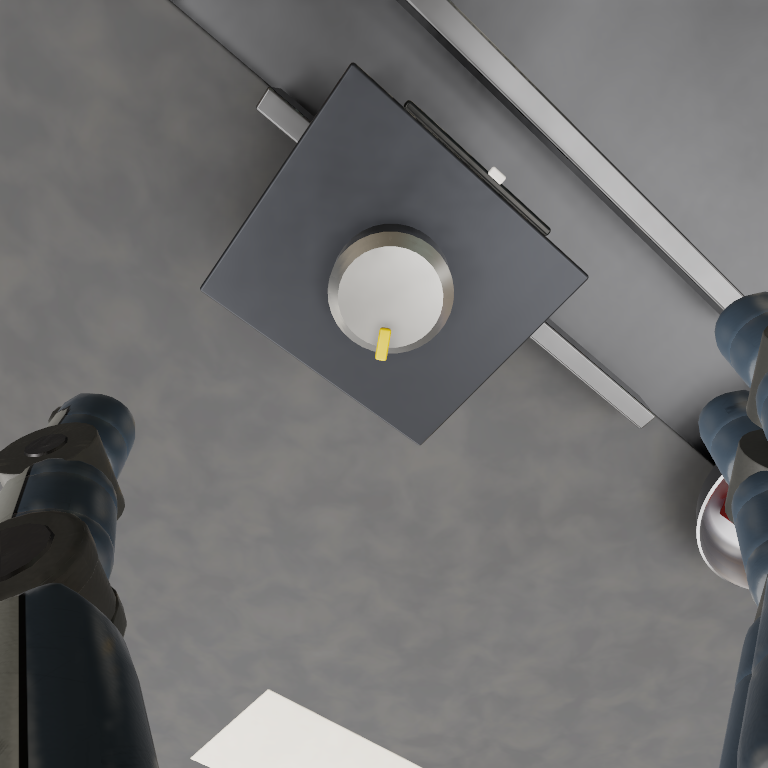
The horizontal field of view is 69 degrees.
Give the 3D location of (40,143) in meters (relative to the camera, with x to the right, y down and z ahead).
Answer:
(-0.235, -0.164, 0.379)

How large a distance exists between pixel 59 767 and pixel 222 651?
24.79 inches

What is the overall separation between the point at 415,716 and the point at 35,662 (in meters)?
0.69

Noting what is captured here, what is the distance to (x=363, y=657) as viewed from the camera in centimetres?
60.5

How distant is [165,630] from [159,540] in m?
0.13

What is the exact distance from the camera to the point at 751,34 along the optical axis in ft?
1.13

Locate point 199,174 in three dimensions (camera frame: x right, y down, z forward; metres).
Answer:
(-0.128, -0.145, 0.385)

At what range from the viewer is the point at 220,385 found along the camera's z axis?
0.46m

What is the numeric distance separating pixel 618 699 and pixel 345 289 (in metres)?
0.60

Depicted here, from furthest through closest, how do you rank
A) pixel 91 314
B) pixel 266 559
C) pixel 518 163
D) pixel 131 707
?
pixel 266 559, pixel 91 314, pixel 518 163, pixel 131 707

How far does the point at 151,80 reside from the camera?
0.36 metres

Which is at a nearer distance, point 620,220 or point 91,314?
point 620,220

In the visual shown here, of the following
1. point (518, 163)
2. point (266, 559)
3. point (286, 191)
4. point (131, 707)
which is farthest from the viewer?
point (266, 559)

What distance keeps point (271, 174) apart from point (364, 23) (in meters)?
0.11

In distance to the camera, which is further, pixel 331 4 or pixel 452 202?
pixel 331 4

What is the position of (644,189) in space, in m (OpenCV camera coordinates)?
(0.182, -0.136, 0.387)

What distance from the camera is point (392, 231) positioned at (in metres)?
0.27

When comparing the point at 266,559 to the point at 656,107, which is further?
the point at 266,559

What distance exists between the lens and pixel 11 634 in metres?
0.07

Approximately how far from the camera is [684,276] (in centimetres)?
39.3

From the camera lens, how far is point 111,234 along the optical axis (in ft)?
1.33

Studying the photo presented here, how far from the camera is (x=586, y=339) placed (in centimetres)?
43.8

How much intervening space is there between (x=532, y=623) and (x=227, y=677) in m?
0.34
